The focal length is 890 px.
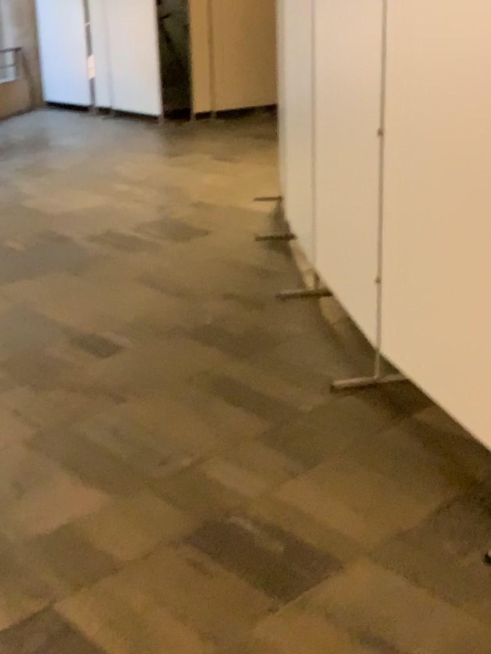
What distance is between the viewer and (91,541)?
8.91ft

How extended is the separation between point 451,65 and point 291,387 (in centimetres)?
150

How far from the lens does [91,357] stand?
404 cm

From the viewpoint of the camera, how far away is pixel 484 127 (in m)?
2.62

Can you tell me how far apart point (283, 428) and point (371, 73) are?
1456mm

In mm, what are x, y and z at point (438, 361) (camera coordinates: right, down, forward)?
(684, 124, 3170)

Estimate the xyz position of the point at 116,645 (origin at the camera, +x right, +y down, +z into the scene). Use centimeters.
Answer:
(-32, 78, 229)

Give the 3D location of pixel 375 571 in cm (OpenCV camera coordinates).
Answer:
(36, 67, 252)

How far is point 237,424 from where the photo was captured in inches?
134

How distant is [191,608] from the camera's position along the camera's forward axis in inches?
94.8

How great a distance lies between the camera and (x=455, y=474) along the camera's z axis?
300 cm

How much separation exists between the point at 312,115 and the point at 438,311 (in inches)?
57.0

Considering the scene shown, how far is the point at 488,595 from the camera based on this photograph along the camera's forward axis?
94.7 inches

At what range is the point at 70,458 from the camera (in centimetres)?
319

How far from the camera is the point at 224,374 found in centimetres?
383
